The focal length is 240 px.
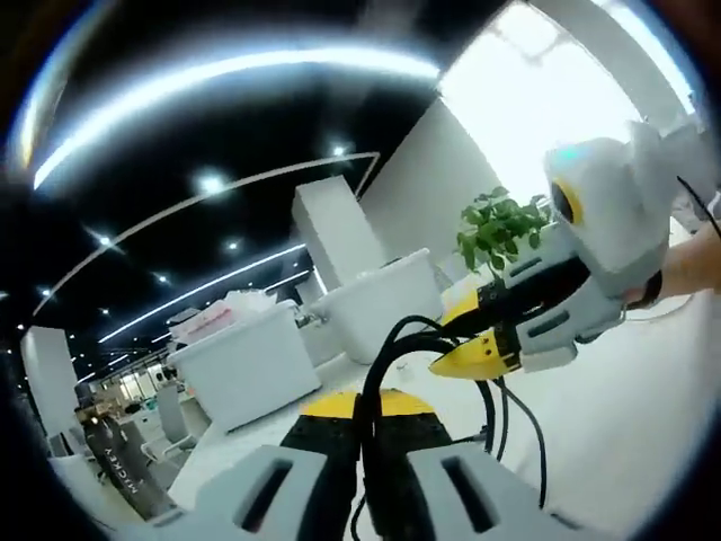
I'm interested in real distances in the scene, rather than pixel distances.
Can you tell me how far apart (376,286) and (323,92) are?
90.67 inches

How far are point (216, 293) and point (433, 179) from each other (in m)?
5.102

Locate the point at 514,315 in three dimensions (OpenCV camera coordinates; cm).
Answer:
(10.3, 2.8, 14.4)

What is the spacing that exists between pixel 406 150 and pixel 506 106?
1719 millimetres

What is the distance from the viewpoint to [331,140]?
2.683 metres

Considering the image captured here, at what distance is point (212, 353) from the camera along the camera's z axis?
0.511 metres

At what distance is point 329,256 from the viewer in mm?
2953

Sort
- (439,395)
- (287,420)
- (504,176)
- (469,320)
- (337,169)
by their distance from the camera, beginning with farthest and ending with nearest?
(337,169) → (504,176) → (287,420) → (439,395) → (469,320)

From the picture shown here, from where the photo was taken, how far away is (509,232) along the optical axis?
0.696m

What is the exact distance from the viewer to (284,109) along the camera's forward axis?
189.7 centimetres

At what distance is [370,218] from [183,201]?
340.9 cm

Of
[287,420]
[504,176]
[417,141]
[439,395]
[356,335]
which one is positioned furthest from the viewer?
[417,141]

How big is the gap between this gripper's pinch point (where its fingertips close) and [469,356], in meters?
0.067

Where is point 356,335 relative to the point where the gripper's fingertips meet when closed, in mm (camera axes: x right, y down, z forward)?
(-31, 123, 544)

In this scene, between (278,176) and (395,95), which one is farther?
(278,176)

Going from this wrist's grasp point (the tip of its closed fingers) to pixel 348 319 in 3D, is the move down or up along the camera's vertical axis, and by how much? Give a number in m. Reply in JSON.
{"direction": "down", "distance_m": 0.076}

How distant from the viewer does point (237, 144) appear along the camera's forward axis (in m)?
2.015

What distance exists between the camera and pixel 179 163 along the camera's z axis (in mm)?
1729

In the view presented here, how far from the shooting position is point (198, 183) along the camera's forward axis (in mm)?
2156

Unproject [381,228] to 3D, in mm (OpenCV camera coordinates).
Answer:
(246, -873, 4410)

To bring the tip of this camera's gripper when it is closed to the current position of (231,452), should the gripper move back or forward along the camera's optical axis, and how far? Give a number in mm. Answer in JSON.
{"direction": "forward", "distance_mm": 241}

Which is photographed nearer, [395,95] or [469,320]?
[469,320]

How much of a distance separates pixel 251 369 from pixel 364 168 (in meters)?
3.737

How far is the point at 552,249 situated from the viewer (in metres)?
0.127

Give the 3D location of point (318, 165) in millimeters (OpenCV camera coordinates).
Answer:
(-716, -1569, 3099)

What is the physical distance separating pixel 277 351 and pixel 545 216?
39.83 inches

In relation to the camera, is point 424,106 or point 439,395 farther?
point 424,106
